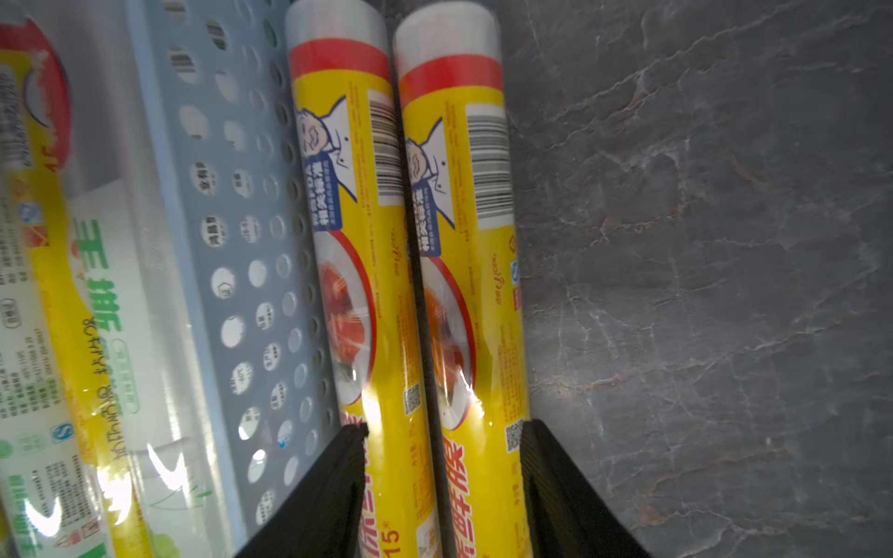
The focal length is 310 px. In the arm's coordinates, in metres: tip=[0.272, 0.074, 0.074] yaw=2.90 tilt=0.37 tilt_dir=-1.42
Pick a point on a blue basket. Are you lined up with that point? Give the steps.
Blue basket: pixel (231, 242)
Going straight down, the gripper lands at: (453, 394)
Error right in the image ≈ -0.068 m
Error up in the image ≈ 0.057 m
Image right, in the arm's axes = (cos(yaw), sin(yaw)) = (cos(2.90), sin(2.90)) = (-0.971, 0.239)
Image up, in the arm's axes = (-sin(yaw), cos(yaw)) = (-0.239, -0.971)
Move = error right * image right + error up * image up = -0.068 * (-0.971, 0.239) + 0.057 * (-0.239, -0.971) = (0.052, -0.072) m
Goal = tip + move = (0.272, 0.074) + (0.052, -0.072) = (0.324, 0.002) m
Length of the move = sqrt(0.052^2 + (-0.072)^2) = 0.089 m
Lined up (within 0.02 m)? 0.089 >= 0.02, so no
